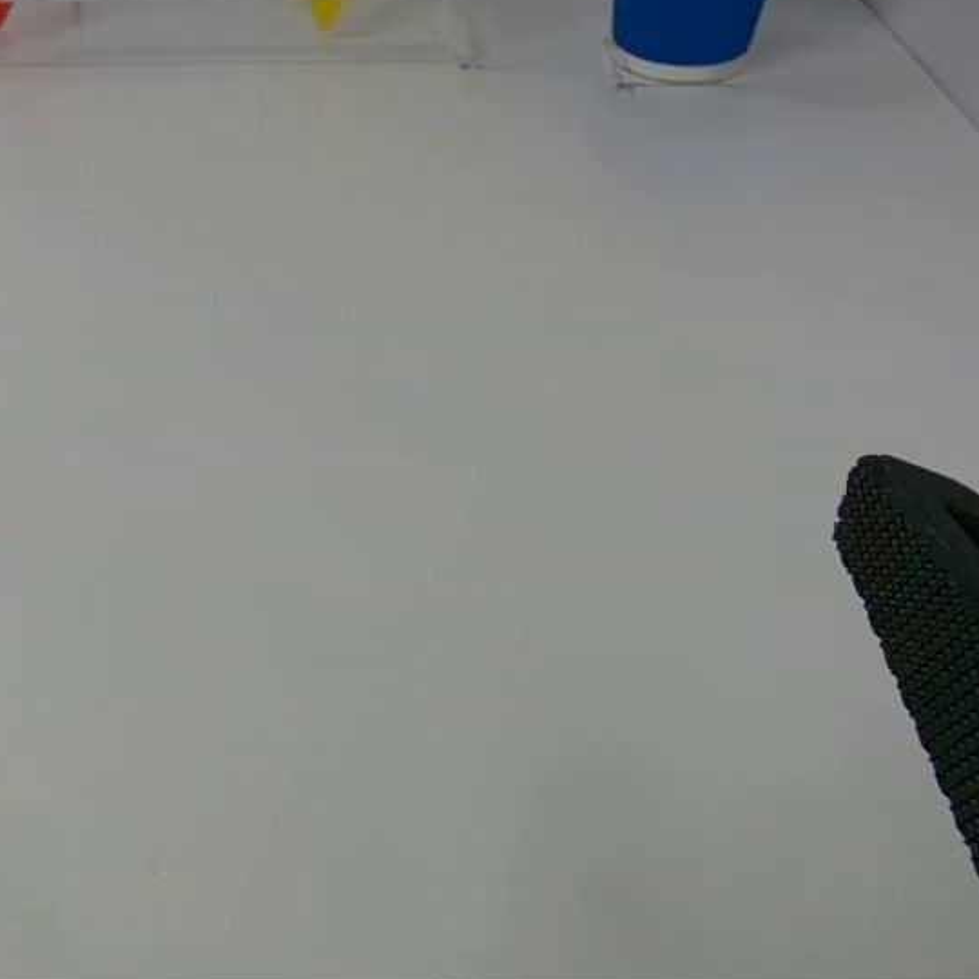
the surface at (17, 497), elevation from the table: 0.0 cm
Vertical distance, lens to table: 20.9 cm
